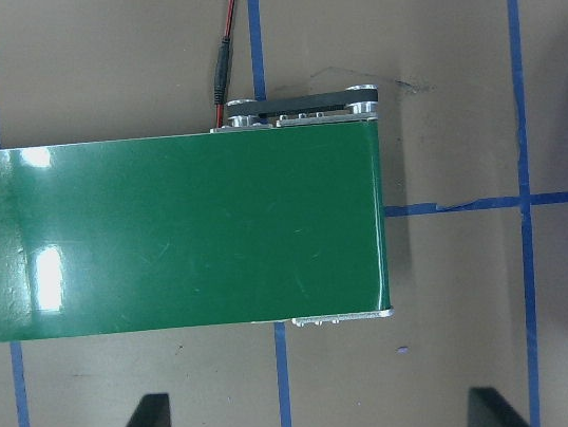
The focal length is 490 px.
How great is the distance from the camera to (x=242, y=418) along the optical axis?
45.8cm

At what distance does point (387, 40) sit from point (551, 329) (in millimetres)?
311

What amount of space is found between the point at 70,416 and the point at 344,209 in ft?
1.054

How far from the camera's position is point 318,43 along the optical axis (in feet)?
1.449

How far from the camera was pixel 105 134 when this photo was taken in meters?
0.441

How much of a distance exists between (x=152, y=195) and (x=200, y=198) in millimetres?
37

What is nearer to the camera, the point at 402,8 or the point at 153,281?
the point at 153,281

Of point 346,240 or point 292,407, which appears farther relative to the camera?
point 292,407

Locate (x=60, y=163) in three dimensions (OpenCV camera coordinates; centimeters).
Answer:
(-17.2, -3.9, 37.6)

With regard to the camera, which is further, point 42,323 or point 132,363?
point 132,363

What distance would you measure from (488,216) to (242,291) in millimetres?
241

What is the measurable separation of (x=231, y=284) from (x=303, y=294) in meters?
0.057

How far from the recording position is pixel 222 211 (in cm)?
38.1

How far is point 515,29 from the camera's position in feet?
1.463

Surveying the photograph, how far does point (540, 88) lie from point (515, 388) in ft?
0.929

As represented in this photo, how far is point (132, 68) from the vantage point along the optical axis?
0.438 metres

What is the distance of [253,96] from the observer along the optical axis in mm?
442

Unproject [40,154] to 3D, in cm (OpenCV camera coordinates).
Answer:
(-18.7, -4.5, 37.5)

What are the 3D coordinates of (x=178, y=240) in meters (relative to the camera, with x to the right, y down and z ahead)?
(-0.082, 0.021, 0.381)

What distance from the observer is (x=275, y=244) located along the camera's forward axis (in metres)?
0.383

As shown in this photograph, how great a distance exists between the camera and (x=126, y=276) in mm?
381
